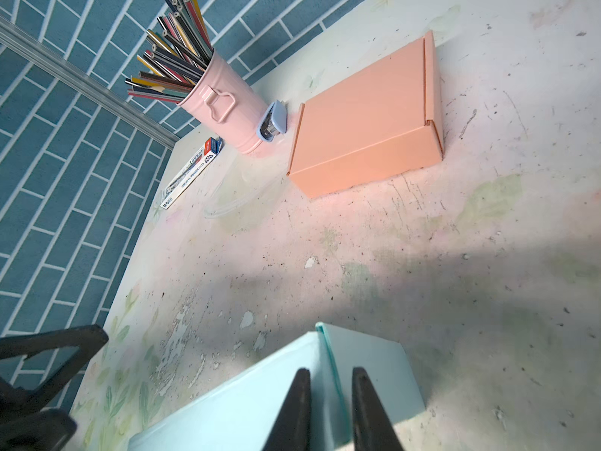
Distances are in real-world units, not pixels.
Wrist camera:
The spot at pixel (76, 23) and the spot at pixel (475, 238) are 805 mm apart.
From the viewpoint of this photo, the spot at pixel (475, 238) is 170 mm away.
From the lens, the spot at pixel (527, 177) is about 163 mm away.
The distance separating the spot at pixel (254, 291) and the spot at pixel (527, 177) is roughly 278 mm.
The spot at pixel (490, 46) and the spot at pixel (225, 160) sit about 433 mm from each other.
From the camera's viewpoint, the farther of the spot at pixel (76, 23) and the spot at pixel (254, 291) is the spot at pixel (76, 23).
